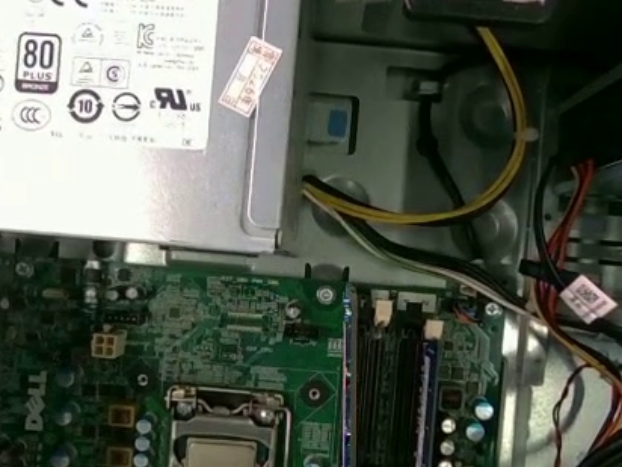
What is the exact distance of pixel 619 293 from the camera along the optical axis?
10.40 inches

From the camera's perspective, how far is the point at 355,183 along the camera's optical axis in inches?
10.70

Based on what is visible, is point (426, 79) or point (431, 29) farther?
point (426, 79)

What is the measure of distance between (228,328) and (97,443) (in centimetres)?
7.6

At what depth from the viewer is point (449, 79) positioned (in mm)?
274

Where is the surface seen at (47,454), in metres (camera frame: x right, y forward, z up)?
(-0.115, 0.256, -0.096)

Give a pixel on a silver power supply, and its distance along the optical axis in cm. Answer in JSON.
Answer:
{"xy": [61, 56], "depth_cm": 12.1}

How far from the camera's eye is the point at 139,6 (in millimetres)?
121

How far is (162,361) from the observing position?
258 mm

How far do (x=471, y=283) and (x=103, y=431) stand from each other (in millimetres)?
171

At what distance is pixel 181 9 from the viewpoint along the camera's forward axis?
0.121 meters

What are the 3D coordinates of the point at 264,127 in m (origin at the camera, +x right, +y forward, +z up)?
(-0.009, 0.120, 0.021)

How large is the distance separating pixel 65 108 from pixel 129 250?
0.150m

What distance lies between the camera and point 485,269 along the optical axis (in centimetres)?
26.2

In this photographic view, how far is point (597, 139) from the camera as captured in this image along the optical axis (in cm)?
22.9

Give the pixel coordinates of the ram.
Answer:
(351, 389)

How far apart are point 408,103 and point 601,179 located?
0.090 metres

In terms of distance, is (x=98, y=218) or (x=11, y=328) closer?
(x=98, y=218)

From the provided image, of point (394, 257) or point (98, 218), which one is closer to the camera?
point (98, 218)
